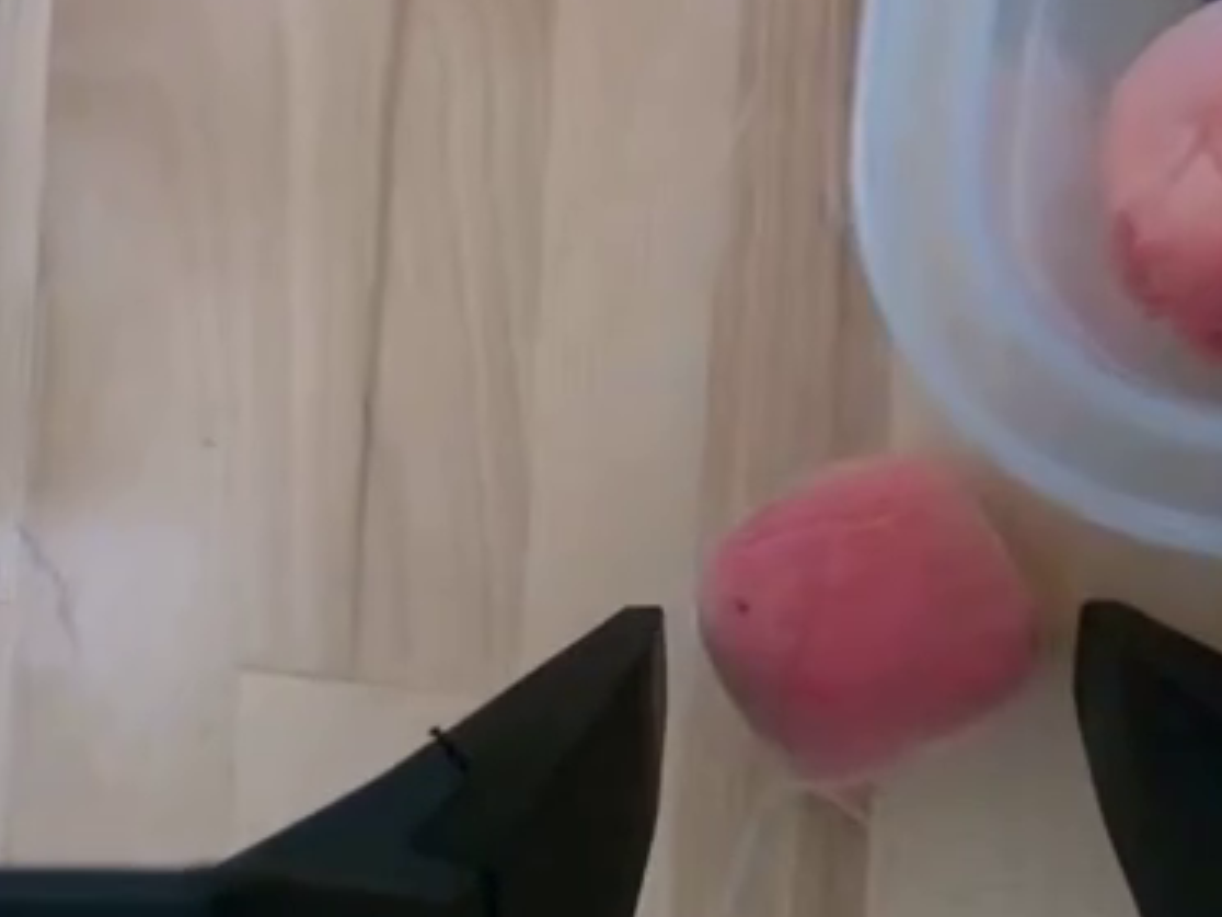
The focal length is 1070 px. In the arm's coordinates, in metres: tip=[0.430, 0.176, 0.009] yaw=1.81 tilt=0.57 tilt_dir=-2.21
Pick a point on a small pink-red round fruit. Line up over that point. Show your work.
Small pink-red round fruit: pixel (868, 616)
Where the gripper would land: (867, 645)
Gap right in the picture ≈ 0.003 m
Gap up in the picture ≈ 0.002 m
Picture right, in the arm's axes = (cos(yaw), sin(yaw)) = (cos(1.81), sin(1.81)) = (-0.237, 0.972)
Picture up, in the arm's axes = (-sin(yaw), cos(yaw)) = (-0.972, -0.237)
Move = gap right × picture right + gap up × picture up = 0.003 × (-0.237, 0.972) + 0.002 × (-0.972, -0.237) = (-0.003, 0.002) m
Goal = tip + move = (0.430, 0.176) + (-0.003, 0.002) = (0.427, 0.178) m
Distance to move = √((-0.003)² + 0.002²) = 0.004 m
Lined up to begin with (within 0.02 m)? 0.004 < 0.02, so yes
